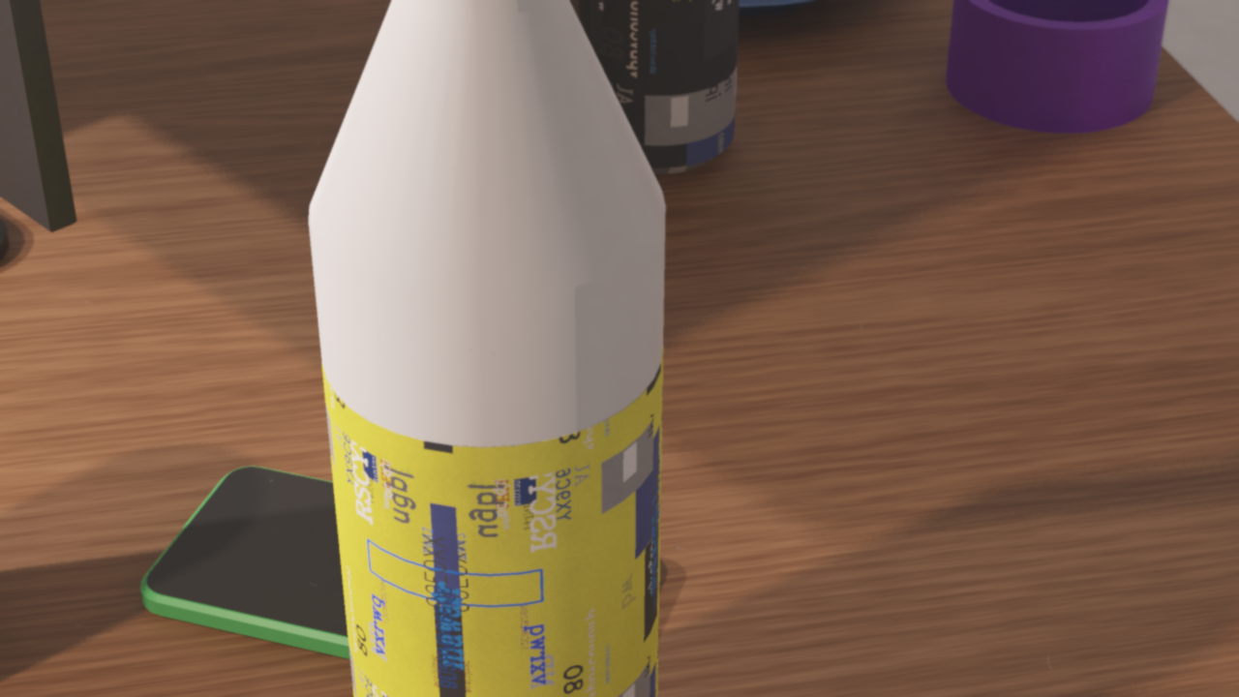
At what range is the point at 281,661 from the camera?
58.6 centimetres

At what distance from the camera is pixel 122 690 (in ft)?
1.888

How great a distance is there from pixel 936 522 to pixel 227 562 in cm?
22.1

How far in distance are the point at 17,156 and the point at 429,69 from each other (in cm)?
17.9

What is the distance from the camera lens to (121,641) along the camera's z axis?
59.3 centimetres

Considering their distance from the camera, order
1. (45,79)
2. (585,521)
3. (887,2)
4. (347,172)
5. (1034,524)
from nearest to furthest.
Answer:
(347,172) → (585,521) → (45,79) → (1034,524) → (887,2)

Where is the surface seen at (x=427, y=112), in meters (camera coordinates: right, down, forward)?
(-0.038, -0.046, 0.396)

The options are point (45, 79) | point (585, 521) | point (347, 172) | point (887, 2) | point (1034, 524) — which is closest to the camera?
point (347, 172)

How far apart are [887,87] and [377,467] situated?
0.514 metres

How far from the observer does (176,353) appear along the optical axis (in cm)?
71.9

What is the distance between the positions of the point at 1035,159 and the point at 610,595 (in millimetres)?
444

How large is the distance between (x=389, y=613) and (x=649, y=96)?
38.8cm

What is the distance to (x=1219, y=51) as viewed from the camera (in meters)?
3.057

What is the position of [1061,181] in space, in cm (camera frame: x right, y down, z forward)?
(18.1, -6.8, 82.6)

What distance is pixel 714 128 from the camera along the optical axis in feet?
2.699

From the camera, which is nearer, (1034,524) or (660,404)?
(660,404)

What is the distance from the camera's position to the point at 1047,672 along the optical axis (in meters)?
0.583

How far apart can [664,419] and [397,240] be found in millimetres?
294

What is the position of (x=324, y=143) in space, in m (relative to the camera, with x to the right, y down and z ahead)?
(-0.124, -0.086, 0.852)

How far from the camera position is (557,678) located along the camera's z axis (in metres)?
0.460

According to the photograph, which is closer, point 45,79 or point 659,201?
point 659,201

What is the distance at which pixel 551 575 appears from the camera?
1.453 feet
